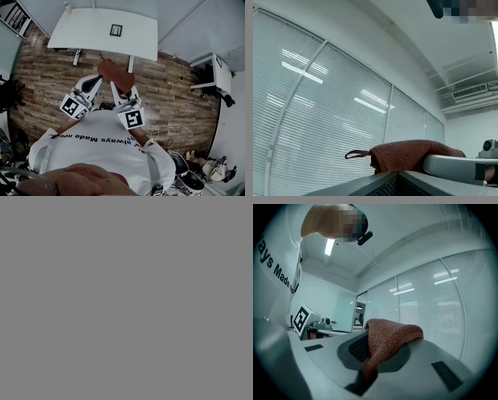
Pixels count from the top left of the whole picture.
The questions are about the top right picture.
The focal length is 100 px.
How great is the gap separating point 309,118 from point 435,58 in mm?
2468

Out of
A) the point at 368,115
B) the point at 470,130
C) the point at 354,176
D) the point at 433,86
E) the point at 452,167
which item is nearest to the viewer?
the point at 452,167

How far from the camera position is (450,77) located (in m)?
2.324

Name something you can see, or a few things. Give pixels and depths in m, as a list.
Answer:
- cloth [411,153]: 0.112 m

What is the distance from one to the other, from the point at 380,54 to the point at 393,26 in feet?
2.664

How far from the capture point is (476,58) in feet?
5.398

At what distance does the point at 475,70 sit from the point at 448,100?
1.122m

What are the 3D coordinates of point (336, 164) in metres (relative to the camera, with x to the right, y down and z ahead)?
(-0.397, 0.595, 0.868)

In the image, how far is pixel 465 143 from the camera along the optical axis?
5.881 feet

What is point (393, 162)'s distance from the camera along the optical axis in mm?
103

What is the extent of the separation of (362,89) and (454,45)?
196.8 cm

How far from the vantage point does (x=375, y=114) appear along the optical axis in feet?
4.271

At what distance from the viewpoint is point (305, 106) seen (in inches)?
35.86

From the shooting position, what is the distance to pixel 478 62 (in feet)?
5.538

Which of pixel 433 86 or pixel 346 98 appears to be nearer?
pixel 346 98

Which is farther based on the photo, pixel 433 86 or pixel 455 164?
pixel 433 86

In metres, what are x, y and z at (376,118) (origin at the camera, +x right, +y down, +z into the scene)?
(0.004, 0.253, 1.279)

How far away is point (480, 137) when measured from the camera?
5.149ft
